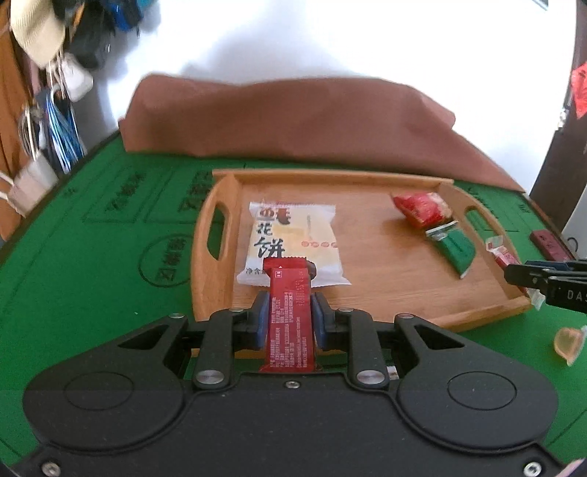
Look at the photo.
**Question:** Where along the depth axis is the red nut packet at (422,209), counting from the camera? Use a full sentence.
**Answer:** The red nut packet at (422,209) lies at roughly 295 millimeters from the camera.

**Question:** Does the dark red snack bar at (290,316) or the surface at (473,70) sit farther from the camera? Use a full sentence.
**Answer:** Between the dark red snack bar at (290,316) and the surface at (473,70), the one lying at greater depth is the surface at (473,70).

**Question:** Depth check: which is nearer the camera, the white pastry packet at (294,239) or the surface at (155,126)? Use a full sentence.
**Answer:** From the camera's viewpoint, the closer of the white pastry packet at (294,239) and the surface at (155,126) is the white pastry packet at (294,239).

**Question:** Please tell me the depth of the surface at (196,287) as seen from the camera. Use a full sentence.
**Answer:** The depth of the surface at (196,287) is 201 millimeters.

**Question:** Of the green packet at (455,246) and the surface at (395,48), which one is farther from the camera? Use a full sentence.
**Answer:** Between the surface at (395,48) and the green packet at (455,246), the more distant from the lens is the surface at (395,48).

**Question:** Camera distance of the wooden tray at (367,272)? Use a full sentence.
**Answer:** The wooden tray at (367,272) has a depth from the camera of 260 millimeters.

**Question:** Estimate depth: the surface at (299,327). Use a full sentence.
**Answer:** The distance between the lens and the surface at (299,327) is 132 millimeters.

